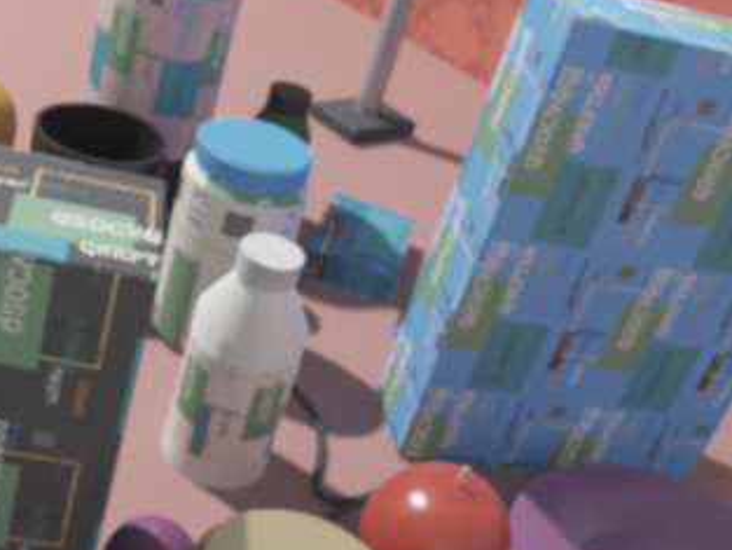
I want to know how far the bottle @ column 239, row 368 is from the camera.
1: 1.914 m 2: 0.298 m 3: 1.030 m 4: 0.554 m

4: 0.554 m

Distance from camera: which is greater, the surface at column 625, row 223 or the surface at column 461, row 146?
1: the surface at column 461, row 146 2: the surface at column 625, row 223

1: the surface at column 461, row 146

Which is closer to where the photo was taken from, the surface at column 410, row 136 or the surface at column 670, row 394?
1: the surface at column 410, row 136 2: the surface at column 670, row 394

2: the surface at column 670, row 394

I'd like to know the distance between the surface at column 143, row 83 and the bottle @ column 239, row 368.
1: 0.750 m 2: 0.277 m 3: 0.456 m 4: 0.169 m

2: 0.277 m

Depth estimate for the surface at column 702, row 427, please.
1: 1.405 m 2: 0.689 m 3: 5.846 m 4: 2.866 m

2: 0.689 m

What depth would a depth sensor at the camera report for the surface at column 356, row 113?
1: 2.230 m 2: 0.475 m 3: 1.029 m

3: 1.029 m

